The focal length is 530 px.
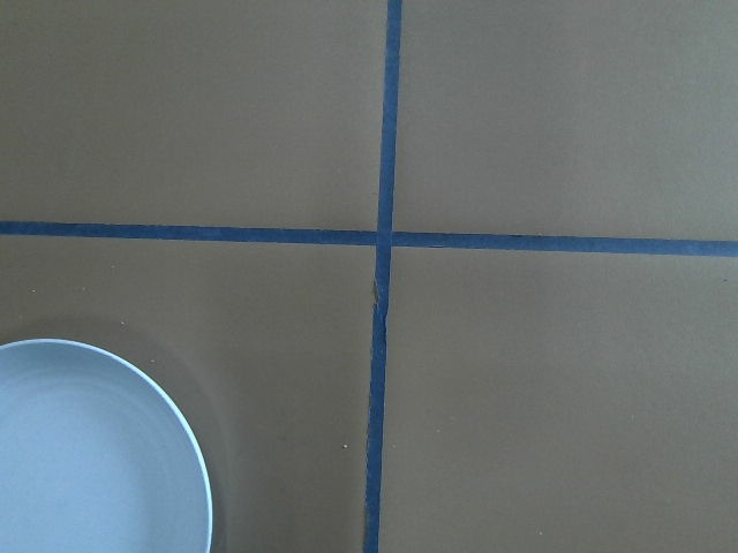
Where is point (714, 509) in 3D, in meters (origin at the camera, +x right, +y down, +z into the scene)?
(0.222, 0.152, 0.342)

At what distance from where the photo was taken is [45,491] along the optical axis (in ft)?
1.216

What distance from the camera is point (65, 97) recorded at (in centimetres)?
39.4

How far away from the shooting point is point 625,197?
0.359 metres

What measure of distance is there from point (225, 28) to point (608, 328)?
343 millimetres

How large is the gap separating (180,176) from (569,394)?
309mm

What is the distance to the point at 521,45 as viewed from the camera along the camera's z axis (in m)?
0.371

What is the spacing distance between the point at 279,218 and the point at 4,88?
0.235m

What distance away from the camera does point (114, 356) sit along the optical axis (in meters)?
0.354

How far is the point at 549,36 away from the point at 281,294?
259mm

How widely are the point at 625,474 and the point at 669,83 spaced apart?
26.4cm

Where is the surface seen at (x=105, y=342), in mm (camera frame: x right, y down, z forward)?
(-189, 49, 380)

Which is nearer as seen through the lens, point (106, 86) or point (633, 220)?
point (633, 220)

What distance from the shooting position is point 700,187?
356 millimetres

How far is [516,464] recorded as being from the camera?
1.157 ft

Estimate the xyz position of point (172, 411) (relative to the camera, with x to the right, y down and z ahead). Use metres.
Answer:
(-0.131, 0.091, 0.352)

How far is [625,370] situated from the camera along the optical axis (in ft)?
1.154

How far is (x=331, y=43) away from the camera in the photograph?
38.1cm

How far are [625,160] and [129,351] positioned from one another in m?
0.368

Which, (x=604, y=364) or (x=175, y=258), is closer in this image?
(x=604, y=364)

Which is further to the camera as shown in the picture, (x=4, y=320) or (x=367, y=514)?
(x=4, y=320)
